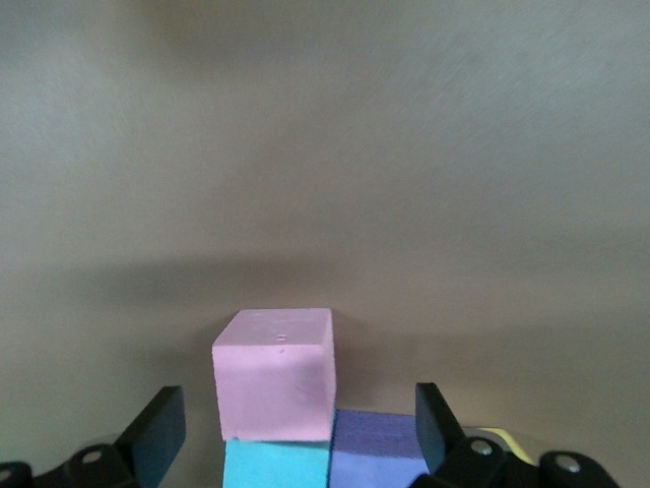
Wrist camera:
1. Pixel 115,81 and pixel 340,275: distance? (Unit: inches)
Around 8 in.
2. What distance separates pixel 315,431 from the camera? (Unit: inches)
Around 9 in.
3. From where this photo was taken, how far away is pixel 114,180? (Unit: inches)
Around 10 in.
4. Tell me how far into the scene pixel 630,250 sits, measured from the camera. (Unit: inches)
Around 10 in.
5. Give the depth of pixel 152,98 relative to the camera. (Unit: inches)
Around 10 in.
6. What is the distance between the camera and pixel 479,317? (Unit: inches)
Around 10 in.
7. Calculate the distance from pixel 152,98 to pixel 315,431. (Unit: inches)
Around 9 in.
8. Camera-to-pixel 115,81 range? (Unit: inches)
Around 10 in.
